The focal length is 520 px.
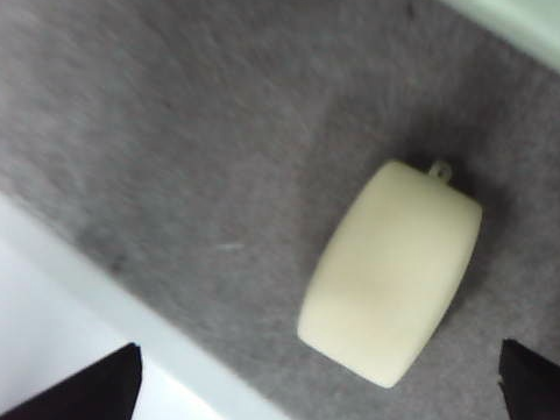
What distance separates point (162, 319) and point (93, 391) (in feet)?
0.36

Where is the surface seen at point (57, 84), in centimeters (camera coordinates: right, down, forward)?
(-8.5, -4.8, 21.1)

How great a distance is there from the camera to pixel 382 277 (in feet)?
0.44

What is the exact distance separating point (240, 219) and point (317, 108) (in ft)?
0.16

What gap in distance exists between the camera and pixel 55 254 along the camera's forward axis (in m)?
0.23

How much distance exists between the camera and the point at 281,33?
175mm

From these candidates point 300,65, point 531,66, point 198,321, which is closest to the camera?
point 531,66

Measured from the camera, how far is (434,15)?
0.16 meters

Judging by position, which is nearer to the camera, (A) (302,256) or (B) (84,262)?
(A) (302,256)

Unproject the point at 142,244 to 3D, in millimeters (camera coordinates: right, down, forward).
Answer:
(-53, 14, 207)

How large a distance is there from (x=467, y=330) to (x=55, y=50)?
0.18 meters

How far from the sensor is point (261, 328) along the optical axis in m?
0.19

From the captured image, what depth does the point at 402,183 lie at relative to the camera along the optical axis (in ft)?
0.47

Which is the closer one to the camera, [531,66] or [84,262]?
[531,66]

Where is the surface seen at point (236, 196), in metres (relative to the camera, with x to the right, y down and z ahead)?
(-0.015, -0.005, 0.189)

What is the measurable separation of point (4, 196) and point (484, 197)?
0.630 ft

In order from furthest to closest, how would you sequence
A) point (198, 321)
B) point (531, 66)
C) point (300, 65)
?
point (198, 321) > point (300, 65) > point (531, 66)

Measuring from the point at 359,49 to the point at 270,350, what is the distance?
11.0 cm

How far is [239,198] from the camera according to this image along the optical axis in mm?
189

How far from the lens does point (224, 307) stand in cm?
19.8

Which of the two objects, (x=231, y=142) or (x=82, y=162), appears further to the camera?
(x=82, y=162)

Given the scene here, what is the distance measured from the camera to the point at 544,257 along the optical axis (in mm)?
153

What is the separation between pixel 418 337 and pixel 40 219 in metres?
0.17
